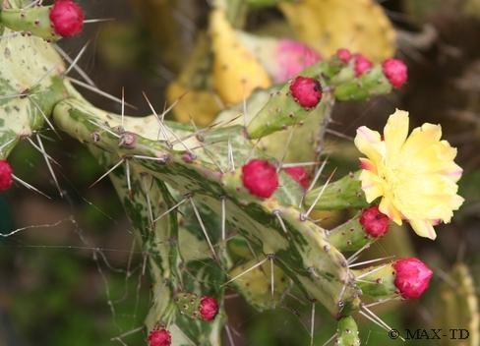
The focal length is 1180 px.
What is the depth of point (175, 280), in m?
0.561
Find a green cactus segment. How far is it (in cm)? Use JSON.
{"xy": [240, 205], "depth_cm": 51.4}
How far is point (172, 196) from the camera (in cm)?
56.5
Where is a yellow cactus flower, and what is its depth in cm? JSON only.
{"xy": [410, 173], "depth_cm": 52.9}
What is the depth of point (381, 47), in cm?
78.3
